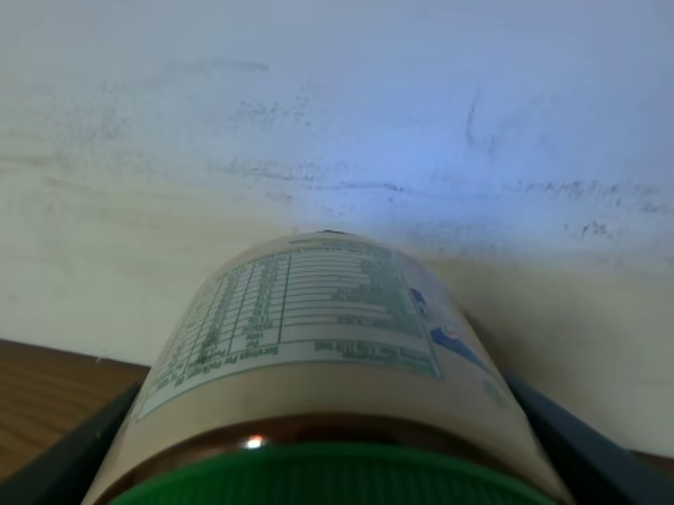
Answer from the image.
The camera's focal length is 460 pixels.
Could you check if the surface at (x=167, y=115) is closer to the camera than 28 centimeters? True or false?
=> true
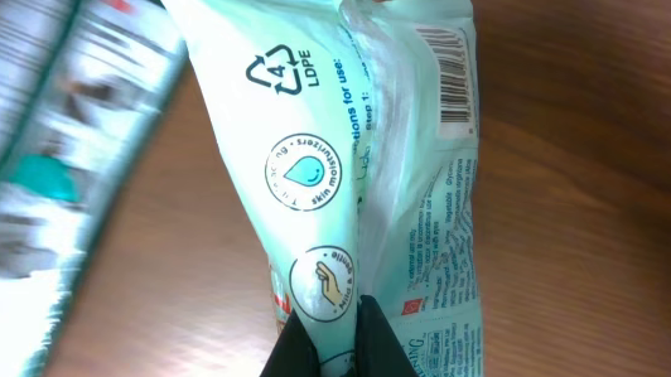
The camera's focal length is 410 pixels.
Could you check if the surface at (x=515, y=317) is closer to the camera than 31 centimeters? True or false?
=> true
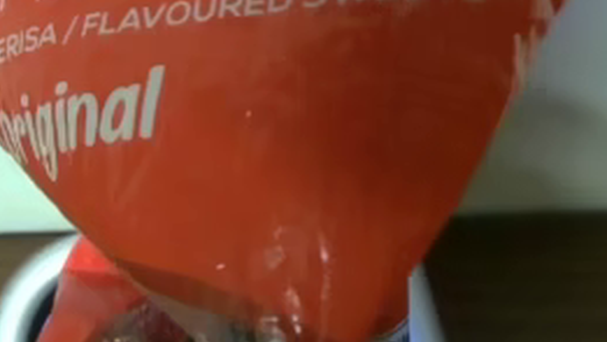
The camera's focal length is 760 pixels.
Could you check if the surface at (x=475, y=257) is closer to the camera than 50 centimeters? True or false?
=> true
